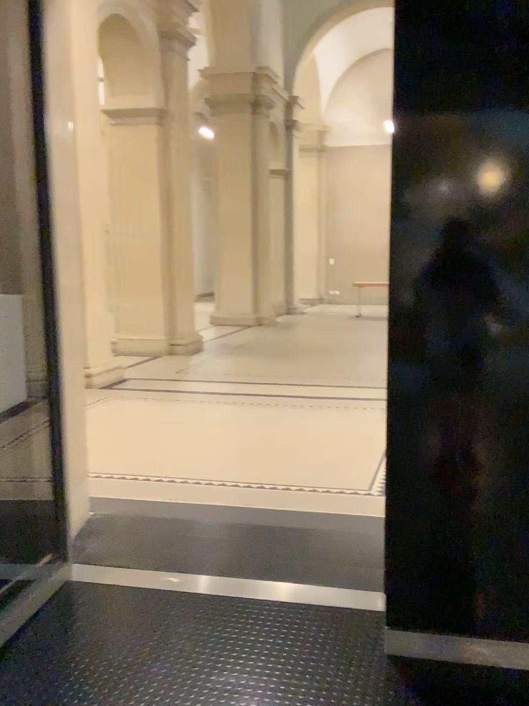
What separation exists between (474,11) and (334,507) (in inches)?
102

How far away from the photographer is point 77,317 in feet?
12.3

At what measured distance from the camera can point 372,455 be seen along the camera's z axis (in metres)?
4.76

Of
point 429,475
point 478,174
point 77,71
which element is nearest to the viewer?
point 478,174

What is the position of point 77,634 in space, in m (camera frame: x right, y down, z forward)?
(-0.68, 1.02, 2.73)

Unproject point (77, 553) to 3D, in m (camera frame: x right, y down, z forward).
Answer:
(-0.85, 0.91, 3.42)

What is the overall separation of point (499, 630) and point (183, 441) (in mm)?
2828

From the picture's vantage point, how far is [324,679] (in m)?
2.42

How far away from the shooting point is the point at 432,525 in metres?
2.48

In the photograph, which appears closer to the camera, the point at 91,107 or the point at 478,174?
the point at 478,174

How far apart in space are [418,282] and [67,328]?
1953mm

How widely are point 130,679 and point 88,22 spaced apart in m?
2.96

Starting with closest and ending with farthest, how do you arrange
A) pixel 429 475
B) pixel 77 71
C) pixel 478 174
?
pixel 478 174, pixel 429 475, pixel 77 71

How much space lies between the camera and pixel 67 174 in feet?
11.9

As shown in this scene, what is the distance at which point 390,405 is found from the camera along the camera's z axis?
2440 mm

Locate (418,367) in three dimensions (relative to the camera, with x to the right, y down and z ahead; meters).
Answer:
(0.50, 0.05, 2.40)

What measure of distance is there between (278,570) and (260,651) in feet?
2.01

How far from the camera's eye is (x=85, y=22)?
3.64 metres

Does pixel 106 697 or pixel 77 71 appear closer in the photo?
pixel 106 697

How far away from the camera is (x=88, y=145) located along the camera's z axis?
12.3 feet

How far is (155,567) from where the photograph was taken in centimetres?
325

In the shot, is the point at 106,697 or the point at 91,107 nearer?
the point at 106,697

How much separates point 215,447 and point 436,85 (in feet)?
10.1
